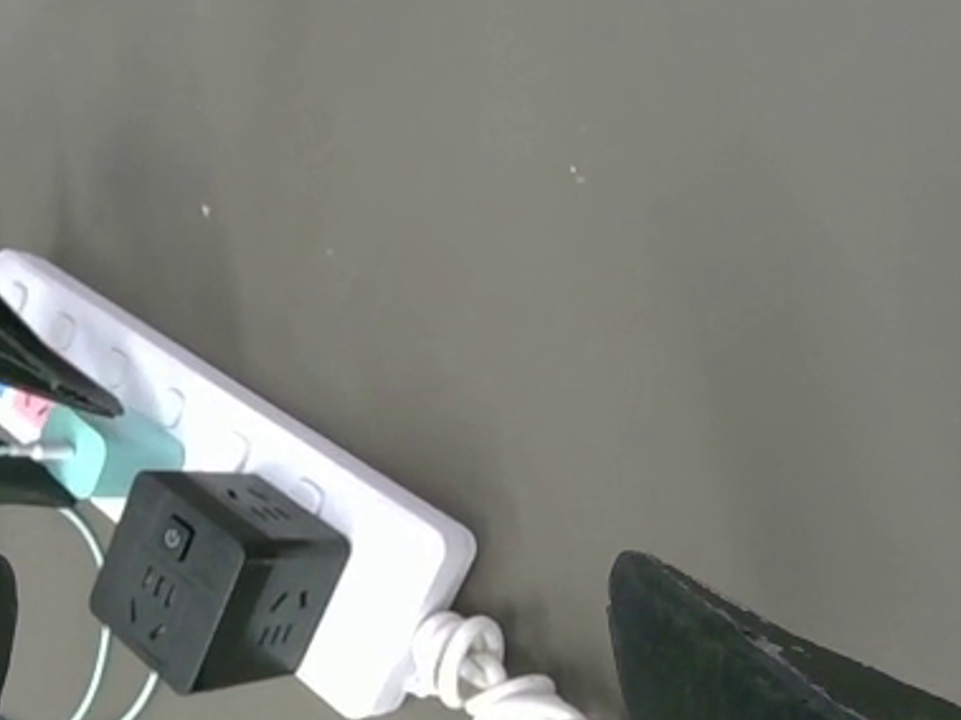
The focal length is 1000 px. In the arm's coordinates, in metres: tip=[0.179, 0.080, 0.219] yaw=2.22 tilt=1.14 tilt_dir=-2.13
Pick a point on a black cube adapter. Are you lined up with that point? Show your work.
Black cube adapter: pixel (219, 574)
Where the gripper would land if it went straight down: (713, 577)
Gap right in the picture: about -0.133 m
Gap up in the picture: about 0.000 m
Picture right, in the arm's axes = (cos(yaw), sin(yaw)) = (cos(2.22), sin(2.22)) = (-0.605, 0.797)
Picture up, in the arm's axes = (-sin(yaw), cos(yaw)) = (-0.797, -0.605)
Move = gap right * picture right + gap up * picture up = -0.133 * (-0.605, 0.797) + 0.000 * (-0.797, -0.605) = (0.080, -0.106) m
Goal = tip + move = (0.179, 0.080) + (0.080, -0.106) = (0.259, -0.026) m
Length of the move = sqrt(0.080^2 + (-0.106)^2) = 0.133 m
Lined up (within 0.02 m)? 0.133 >= 0.02, so no
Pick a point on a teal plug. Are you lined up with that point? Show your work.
Teal plug: pixel (112, 452)
Where the gripper would land if it went straight down: (713, 577)
Gap right in the picture: about -0.208 m
Gap up in the picture: about 0.047 m
Picture right, in the arm's axes = (cos(yaw), sin(yaw)) = (cos(2.22), sin(2.22)) = (-0.605, 0.797)
Picture up, in the arm's axes = (-sin(yaw), cos(yaw)) = (-0.797, -0.605)
Move = gap right * picture right + gap up * picture up = -0.208 * (-0.605, 0.797) + 0.047 * (-0.797, -0.605) = (0.088, -0.194) m
Goal = tip + move = (0.179, 0.080) + (0.088, -0.194) = (0.267, -0.114) m
Length of the move = sqrt(0.088^2 + (-0.194)^2) = 0.213 m
Lined up (within 0.02 m)? 0.213 >= 0.02, so no
